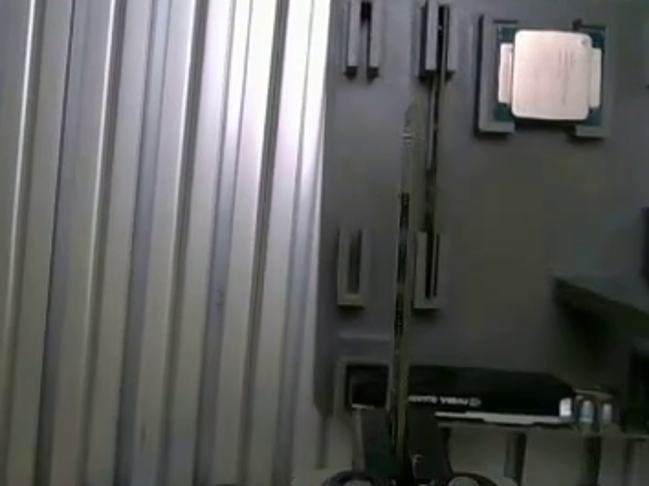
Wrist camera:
From the image, the width of the square silver processor chip at <550, 66> is estimated at 48 mm.
The square silver processor chip at <550, 66> has a depth from the camera of 341 mm.
